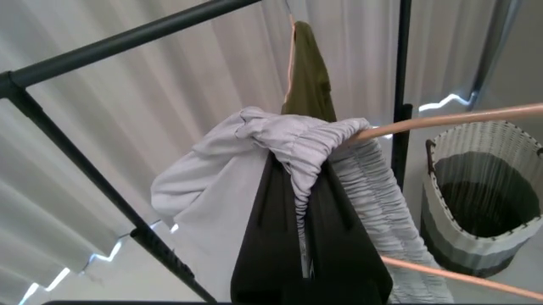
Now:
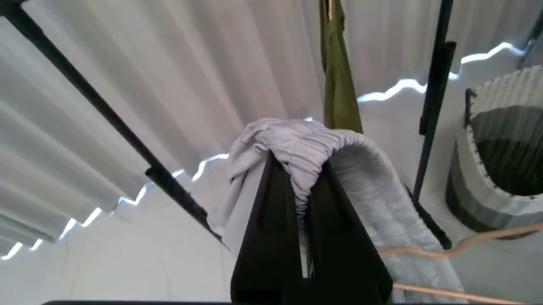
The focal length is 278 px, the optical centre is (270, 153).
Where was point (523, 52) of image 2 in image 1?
[469, 102]
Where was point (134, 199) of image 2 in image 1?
[108, 255]
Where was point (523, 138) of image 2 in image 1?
[480, 180]
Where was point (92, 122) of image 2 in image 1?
[68, 177]
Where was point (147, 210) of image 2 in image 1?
[122, 267]
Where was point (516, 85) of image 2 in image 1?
[467, 135]
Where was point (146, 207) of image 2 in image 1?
[121, 263]
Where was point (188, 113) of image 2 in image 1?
[168, 165]
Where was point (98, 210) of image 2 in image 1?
[66, 271]
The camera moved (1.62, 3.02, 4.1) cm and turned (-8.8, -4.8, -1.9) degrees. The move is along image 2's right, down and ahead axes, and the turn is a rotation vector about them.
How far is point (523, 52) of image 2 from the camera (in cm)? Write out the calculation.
Match in image 1: (469, 102)
Lens distortion: small
Without the rotation = (469, 102) rotated by (8.8, 4.8, 1.9) degrees = (519, 59)
Shift in y = 59 − 52 = 7 px, too small to triangulate
Depth by eye ≈ 150.7 cm
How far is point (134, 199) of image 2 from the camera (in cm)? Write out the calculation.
Match in image 1: (108, 255)
Lens distortion: small
Without the rotation = (108, 255) rotated by (8.8, 4.8, 1.9) degrees = (141, 201)
Shift in x = 141 − 134 = 7 px, too small to triangulate
Depth by eye ≈ 159.8 cm
